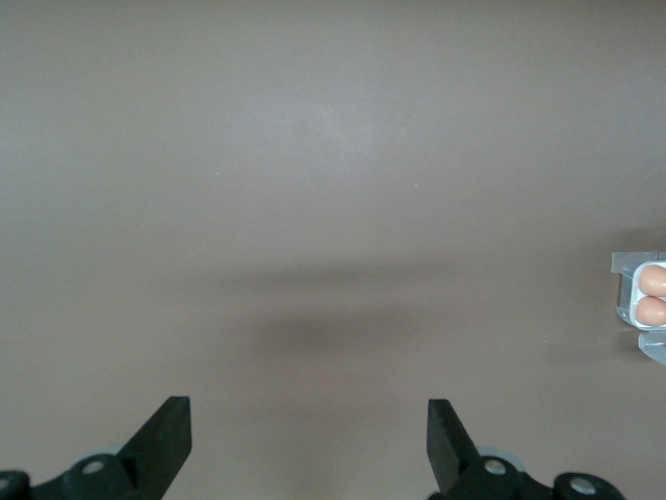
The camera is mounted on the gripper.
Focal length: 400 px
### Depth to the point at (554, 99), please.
54.5 centimeters

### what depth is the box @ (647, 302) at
56.0 centimeters

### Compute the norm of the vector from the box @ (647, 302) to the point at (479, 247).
24.5 centimeters

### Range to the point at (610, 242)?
58.0 centimeters

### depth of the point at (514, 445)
63.2 centimeters

